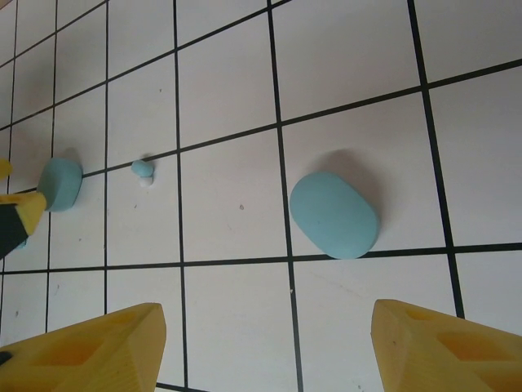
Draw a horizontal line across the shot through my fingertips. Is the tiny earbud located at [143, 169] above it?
Yes.
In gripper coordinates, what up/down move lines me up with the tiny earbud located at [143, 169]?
Move the gripper 34 millimeters down.
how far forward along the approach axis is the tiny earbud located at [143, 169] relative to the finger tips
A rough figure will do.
Around 205 millimeters forward.
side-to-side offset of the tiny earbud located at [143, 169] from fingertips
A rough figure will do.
Probably 110 millimeters left.
